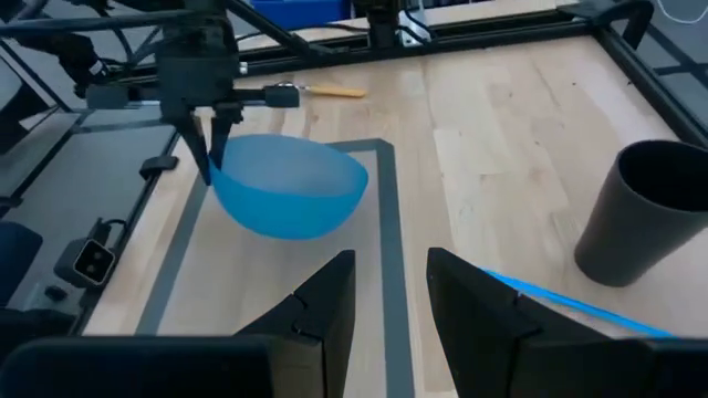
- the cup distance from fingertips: 25 cm.
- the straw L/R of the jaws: Right.
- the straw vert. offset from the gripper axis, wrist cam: Down: 15 cm.
